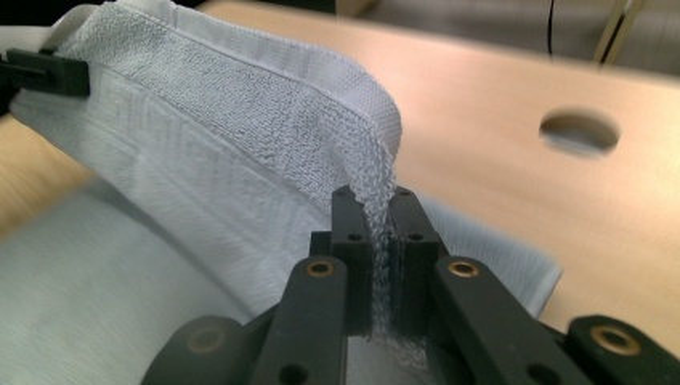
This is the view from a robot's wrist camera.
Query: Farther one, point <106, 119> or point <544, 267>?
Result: point <106, 119>
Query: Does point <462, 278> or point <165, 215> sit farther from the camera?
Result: point <165, 215>
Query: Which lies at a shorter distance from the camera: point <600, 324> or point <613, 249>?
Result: point <600, 324>
